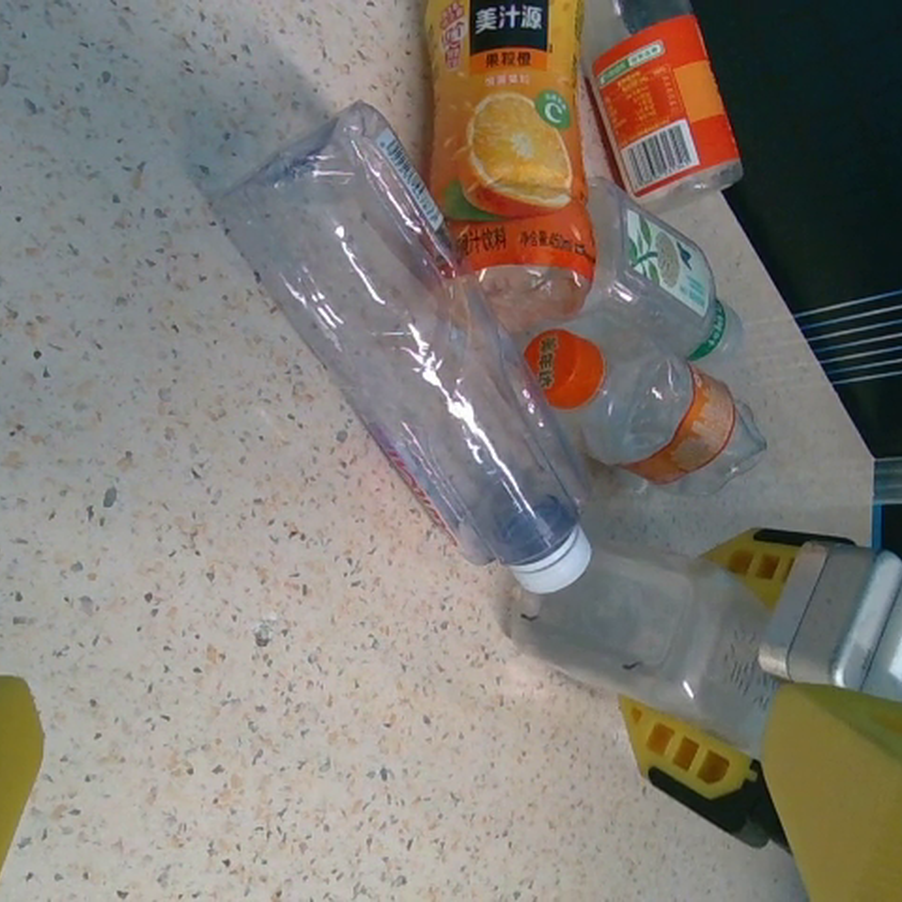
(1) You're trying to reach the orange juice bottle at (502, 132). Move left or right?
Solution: right
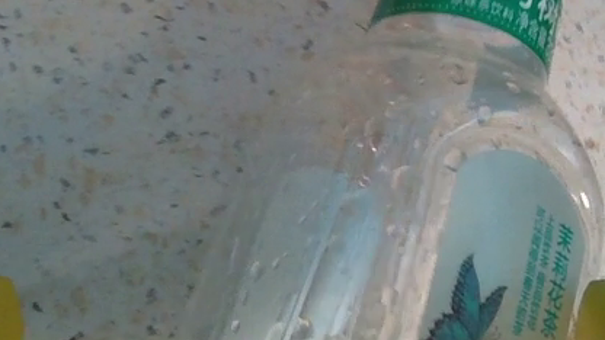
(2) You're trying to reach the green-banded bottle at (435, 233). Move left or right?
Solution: right
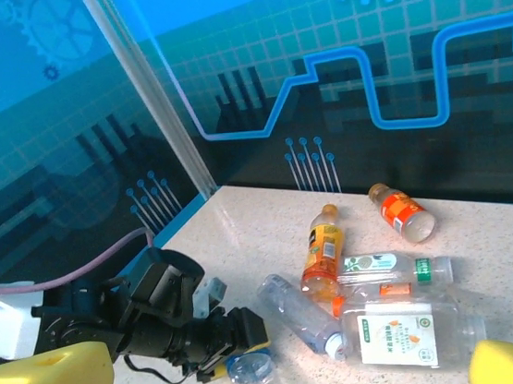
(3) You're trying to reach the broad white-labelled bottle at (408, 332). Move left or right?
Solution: right
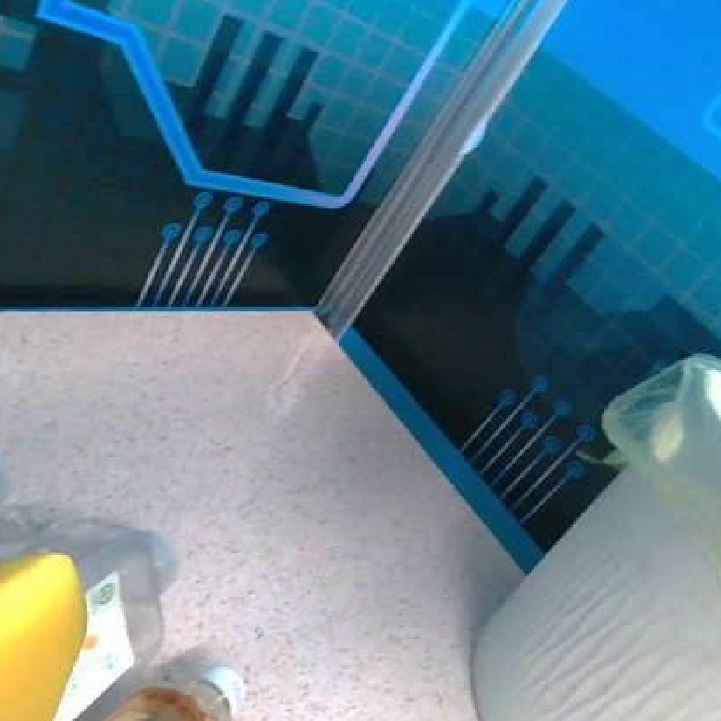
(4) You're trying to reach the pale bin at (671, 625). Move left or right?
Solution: right
